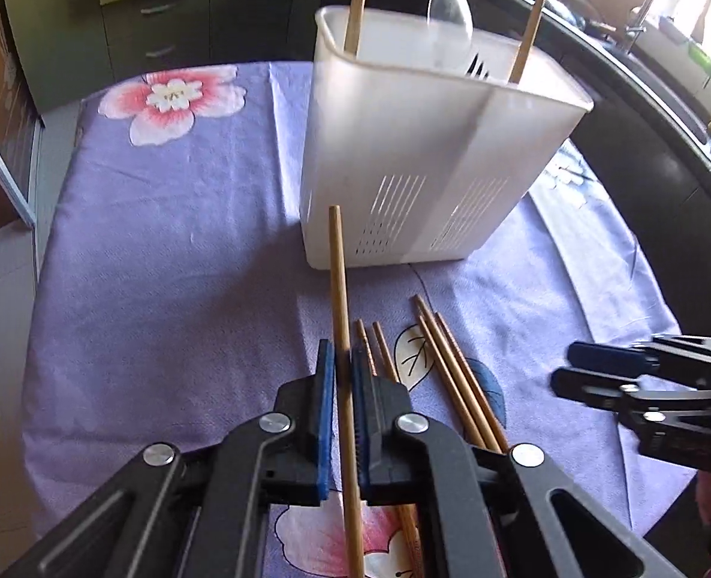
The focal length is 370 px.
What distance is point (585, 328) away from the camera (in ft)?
0.906

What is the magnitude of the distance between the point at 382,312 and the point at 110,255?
0.650ft

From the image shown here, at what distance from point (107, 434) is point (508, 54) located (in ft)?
1.074

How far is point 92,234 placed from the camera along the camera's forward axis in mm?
225

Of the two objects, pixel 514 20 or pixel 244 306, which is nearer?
pixel 244 306

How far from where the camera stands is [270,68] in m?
0.362

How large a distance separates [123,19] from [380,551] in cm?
171.9

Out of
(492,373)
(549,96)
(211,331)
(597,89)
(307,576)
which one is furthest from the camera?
(597,89)

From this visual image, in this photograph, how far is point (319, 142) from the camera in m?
0.158

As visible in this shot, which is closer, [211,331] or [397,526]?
[397,526]

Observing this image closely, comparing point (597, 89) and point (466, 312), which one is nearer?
point (466, 312)

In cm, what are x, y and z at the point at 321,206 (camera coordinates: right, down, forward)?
(-1.8, -4.3, 19.0)

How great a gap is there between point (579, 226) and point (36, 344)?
0.494 meters

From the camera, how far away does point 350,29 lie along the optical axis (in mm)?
139

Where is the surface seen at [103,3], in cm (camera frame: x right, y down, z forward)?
(-90.5, -100.9, 78.3)

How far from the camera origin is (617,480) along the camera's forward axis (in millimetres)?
215

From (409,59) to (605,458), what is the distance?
316 mm

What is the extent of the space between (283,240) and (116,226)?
0.132m

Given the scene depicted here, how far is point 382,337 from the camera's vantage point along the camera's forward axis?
0.235 metres

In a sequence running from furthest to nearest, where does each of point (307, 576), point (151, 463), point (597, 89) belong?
point (597, 89) > point (307, 576) > point (151, 463)

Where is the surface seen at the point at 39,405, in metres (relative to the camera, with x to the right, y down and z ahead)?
(-0.199, 0.080, 0.162)

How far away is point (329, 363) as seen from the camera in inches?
4.25

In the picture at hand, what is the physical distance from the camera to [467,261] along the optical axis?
0.282m
